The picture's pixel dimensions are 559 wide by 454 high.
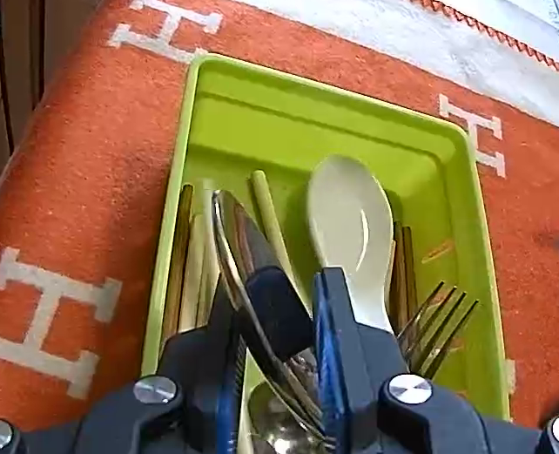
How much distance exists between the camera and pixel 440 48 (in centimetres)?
31.1

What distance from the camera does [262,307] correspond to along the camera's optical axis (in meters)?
0.107

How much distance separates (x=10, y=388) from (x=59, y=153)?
9.1cm

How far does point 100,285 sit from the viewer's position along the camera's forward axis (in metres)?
0.179

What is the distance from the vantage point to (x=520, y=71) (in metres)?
0.336

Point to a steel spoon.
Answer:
(247,251)

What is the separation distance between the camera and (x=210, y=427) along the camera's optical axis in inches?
3.08

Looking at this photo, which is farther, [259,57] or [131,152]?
[259,57]

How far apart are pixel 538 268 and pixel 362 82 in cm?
13.6

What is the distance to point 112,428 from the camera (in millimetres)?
74

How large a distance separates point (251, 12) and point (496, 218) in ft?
0.552

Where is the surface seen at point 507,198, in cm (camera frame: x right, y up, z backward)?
(12.4, 1.3, -27.3)

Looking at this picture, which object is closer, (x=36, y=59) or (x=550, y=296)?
(x=550, y=296)

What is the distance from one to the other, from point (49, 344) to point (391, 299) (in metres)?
0.132

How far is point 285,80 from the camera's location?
0.189 m

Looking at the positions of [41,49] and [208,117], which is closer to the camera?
[208,117]

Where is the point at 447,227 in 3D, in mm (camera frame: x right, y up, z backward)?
(68, -1, -210)

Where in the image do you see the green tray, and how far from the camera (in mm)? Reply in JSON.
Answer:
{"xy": [455, 163], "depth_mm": 213}

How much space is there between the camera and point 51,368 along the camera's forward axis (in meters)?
0.161
